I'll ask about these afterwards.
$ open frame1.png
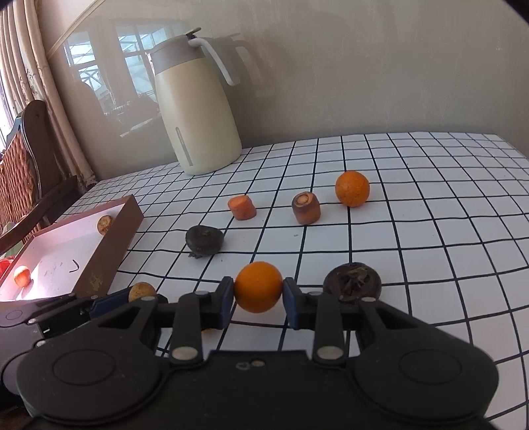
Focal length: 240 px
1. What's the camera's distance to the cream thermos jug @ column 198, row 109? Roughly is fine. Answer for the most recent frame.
390 mm
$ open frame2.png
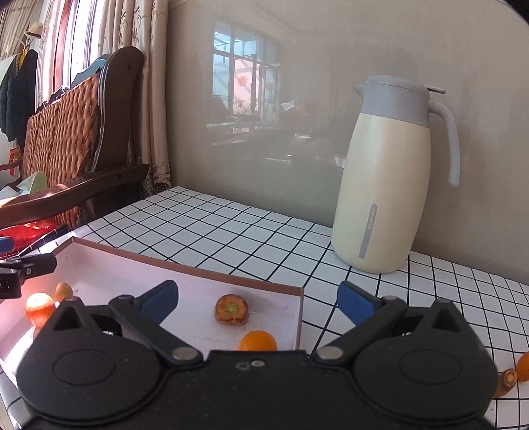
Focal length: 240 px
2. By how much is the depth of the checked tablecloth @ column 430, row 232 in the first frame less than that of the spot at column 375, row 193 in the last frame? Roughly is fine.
86 mm
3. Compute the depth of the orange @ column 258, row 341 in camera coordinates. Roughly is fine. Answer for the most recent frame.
194 mm
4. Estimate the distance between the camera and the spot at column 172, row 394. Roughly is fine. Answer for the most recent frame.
42 mm
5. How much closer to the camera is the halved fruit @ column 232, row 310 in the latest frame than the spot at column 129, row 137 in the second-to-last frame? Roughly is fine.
381 mm
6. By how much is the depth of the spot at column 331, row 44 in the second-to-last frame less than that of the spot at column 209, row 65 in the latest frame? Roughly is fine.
128 mm
